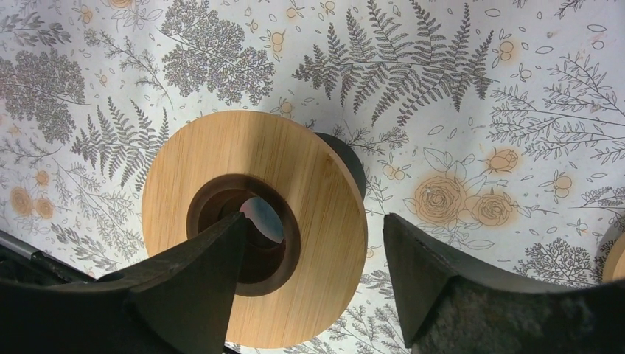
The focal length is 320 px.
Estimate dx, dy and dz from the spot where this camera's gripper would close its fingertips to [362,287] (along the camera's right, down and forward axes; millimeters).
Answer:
(44, 80, 146)

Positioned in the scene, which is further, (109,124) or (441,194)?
(109,124)

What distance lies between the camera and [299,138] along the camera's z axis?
13.7 cm

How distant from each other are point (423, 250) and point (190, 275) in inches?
2.60

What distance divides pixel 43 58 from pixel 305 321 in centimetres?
42.0

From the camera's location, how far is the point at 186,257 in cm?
9.0

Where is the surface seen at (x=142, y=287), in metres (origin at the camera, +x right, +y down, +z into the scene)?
(-0.034, 0.021, 0.063)

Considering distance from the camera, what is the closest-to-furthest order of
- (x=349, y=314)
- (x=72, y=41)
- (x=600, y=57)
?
1. (x=600, y=57)
2. (x=349, y=314)
3. (x=72, y=41)

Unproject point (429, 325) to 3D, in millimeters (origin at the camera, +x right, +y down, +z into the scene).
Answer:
(31, 39, 86)

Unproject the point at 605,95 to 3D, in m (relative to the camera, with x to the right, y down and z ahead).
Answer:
(0.202, -0.059, 0.220)

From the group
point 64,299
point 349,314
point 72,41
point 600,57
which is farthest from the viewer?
point 72,41

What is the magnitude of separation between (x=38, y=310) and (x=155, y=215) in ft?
0.436

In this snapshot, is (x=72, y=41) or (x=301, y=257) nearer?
(x=301, y=257)

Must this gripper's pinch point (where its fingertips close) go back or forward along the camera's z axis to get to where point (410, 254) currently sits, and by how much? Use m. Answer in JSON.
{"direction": "back", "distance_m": 0.047}

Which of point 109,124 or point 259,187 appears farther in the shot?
point 109,124

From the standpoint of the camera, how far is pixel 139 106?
33.1 cm

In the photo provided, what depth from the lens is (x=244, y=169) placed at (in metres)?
0.147

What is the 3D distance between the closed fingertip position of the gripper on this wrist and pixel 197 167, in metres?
0.062

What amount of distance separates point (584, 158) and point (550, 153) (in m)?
0.022

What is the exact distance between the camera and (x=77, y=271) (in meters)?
0.405

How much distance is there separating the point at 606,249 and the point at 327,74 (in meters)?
0.253

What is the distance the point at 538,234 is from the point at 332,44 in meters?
0.225

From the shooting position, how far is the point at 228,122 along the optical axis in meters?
0.145

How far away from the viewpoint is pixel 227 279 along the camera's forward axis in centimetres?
11.6

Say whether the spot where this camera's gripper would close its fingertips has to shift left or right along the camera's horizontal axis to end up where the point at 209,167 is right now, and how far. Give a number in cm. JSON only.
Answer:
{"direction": "left", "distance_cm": 5.0}

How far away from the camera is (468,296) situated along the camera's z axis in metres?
0.064

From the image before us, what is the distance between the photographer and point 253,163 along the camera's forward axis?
0.145m
